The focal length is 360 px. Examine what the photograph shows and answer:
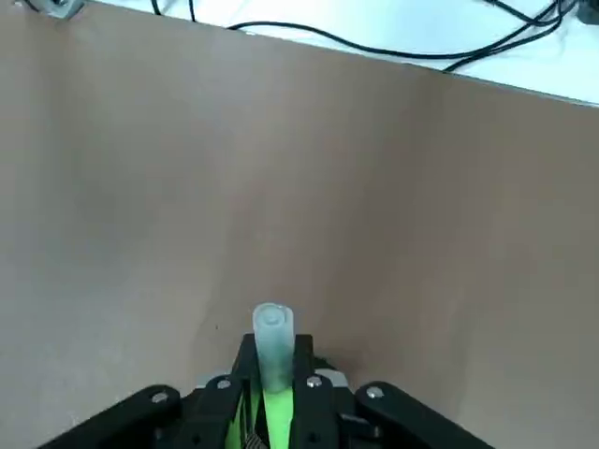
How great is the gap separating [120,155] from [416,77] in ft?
1.051

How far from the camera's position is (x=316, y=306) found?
31.6 centimetres

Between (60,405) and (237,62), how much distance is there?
378mm

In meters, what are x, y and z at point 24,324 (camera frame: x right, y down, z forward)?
(-0.262, 0.093, 0.341)

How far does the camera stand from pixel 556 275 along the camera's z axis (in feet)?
0.985

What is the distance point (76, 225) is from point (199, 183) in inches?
5.26

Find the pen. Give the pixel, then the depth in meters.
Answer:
(272, 348), 0.132 meters

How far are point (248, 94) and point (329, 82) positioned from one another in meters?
0.088

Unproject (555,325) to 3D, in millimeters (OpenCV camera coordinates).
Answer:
(205, 81, 290)

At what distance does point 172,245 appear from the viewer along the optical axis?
1.140 feet

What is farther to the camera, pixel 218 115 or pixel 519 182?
pixel 218 115

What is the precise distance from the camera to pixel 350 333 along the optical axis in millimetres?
306

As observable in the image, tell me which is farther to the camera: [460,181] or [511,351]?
[460,181]

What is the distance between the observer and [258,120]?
37.7cm

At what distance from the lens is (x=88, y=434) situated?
8.9 cm

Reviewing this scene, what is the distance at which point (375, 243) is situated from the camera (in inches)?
12.82

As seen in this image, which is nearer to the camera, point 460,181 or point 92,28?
point 460,181

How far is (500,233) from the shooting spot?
316 millimetres
